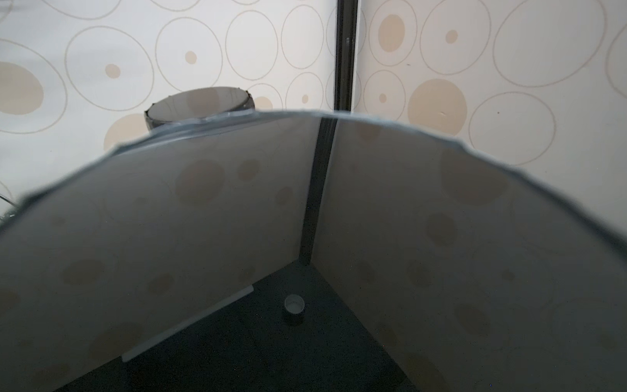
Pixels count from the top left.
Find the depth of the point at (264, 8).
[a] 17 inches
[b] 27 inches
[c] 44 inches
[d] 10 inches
[a] 17 inches
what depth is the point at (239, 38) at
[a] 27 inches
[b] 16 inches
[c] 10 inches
[b] 16 inches
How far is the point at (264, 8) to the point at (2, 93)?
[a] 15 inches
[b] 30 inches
[a] 15 inches
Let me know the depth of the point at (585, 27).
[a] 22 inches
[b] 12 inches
[b] 12 inches
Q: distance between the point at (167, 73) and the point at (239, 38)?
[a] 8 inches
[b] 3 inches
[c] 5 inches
[c] 5 inches
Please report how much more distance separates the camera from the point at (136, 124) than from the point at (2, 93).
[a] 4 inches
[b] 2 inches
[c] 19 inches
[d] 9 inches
[a] 4 inches
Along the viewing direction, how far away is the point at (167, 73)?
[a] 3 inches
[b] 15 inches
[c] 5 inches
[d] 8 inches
[b] 15 inches
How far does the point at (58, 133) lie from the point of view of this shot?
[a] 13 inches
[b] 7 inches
[a] 13 inches
